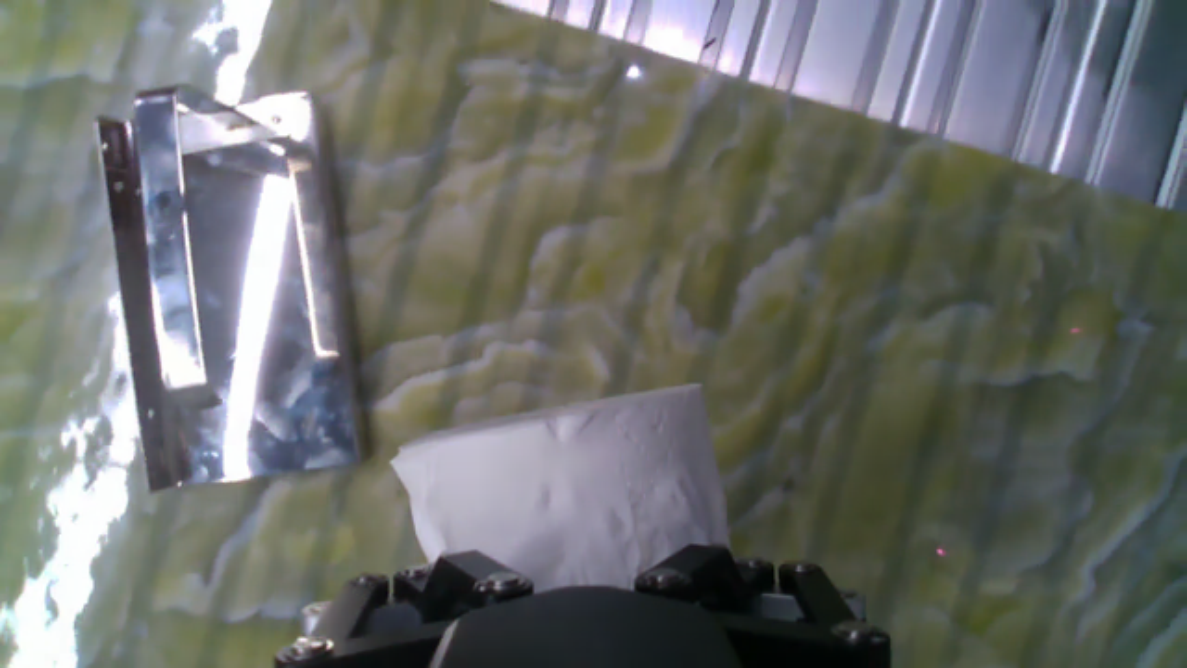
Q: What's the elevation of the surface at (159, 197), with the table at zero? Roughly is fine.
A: approx. 8 cm
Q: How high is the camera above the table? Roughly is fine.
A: approx. 42 cm
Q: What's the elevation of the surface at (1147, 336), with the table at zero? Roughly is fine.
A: approx. 0 cm
